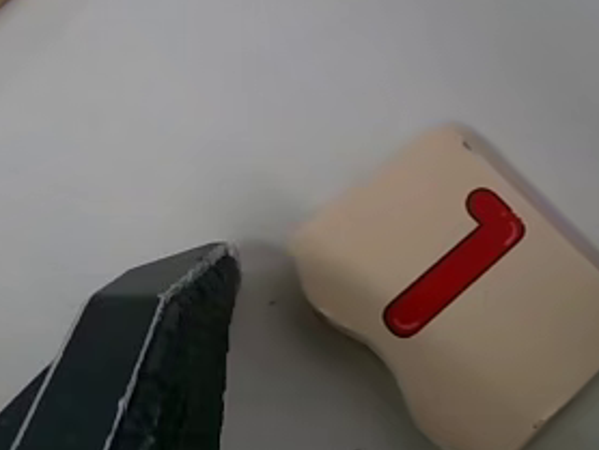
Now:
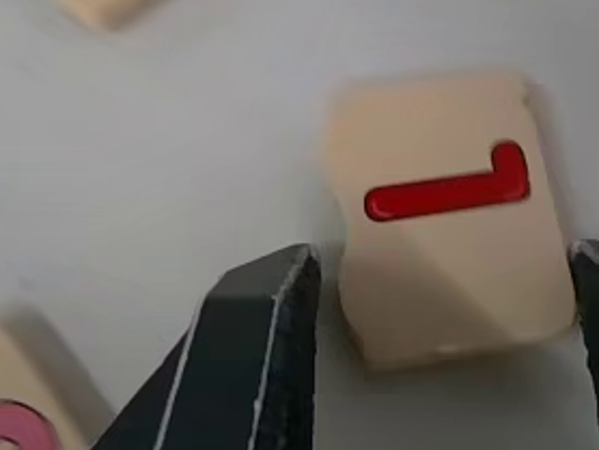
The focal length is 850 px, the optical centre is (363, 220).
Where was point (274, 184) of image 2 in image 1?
[117, 186]
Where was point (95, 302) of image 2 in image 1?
out of view
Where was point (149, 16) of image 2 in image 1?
out of view
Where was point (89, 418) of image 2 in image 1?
out of view
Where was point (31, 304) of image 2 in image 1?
out of view
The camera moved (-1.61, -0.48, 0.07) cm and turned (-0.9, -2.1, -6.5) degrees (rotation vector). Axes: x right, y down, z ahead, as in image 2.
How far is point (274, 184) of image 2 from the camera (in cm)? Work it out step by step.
Same point in image 1: (117, 186)
Lens distortion: small
Without the rotation = (117, 186) rotated by (0.9, 2.1, 6.5) degrees = (156, 147)
Disparity in x = 156 - 274 = -118 px
Pixels from centre = 156 - 363 = -207 px
Depth = (focal length * move right - pixels from centre * move ahead) / disparity = (850 * (-1.61) - (-207) * 0.07) / (-118) = (-1368.5 - (-14.49)) / (-118) = -1354.01 / (-118) = 11.5 cm
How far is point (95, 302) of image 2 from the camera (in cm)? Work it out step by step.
Same point in image 1: out of view, so can't triangulate
Estimated depth ≈ 10.8 cm
